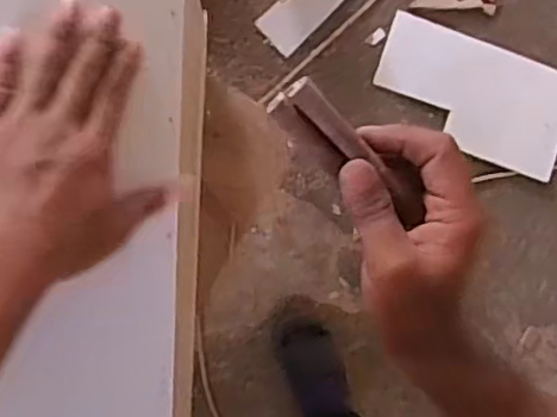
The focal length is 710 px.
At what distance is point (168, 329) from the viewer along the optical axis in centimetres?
49.0

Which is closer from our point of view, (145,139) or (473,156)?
(145,139)

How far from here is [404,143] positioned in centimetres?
38.3

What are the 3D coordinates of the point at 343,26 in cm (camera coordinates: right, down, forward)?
(12.8, -35.5, 140.0)

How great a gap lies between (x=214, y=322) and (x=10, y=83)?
0.995 metres

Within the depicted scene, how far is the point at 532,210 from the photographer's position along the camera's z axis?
1410 millimetres

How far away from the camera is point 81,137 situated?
1.404 feet

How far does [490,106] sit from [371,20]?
292mm

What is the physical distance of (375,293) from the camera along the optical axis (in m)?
0.386

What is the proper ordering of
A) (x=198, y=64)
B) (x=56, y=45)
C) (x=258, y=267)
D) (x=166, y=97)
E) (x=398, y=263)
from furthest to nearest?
(x=258, y=267), (x=198, y=64), (x=166, y=97), (x=56, y=45), (x=398, y=263)

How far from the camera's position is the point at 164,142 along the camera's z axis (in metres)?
0.500

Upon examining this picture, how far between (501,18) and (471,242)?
1267mm

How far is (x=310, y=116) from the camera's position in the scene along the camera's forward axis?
1.233ft

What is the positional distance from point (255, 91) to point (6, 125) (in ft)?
3.412

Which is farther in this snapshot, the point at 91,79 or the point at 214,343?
the point at 214,343

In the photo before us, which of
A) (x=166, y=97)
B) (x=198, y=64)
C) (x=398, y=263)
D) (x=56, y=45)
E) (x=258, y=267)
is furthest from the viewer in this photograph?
(x=258, y=267)

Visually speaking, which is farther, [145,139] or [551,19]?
[551,19]

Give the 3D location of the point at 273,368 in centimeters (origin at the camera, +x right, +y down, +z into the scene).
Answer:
(-1.0, 30.1, 133.4)

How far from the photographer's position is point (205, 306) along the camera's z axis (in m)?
1.386

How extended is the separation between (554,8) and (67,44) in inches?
50.80

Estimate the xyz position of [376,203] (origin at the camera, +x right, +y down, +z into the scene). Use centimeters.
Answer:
(5.2, -0.3, 37.7)

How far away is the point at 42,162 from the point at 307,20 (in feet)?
3.518

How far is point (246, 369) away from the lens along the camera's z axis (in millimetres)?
1354
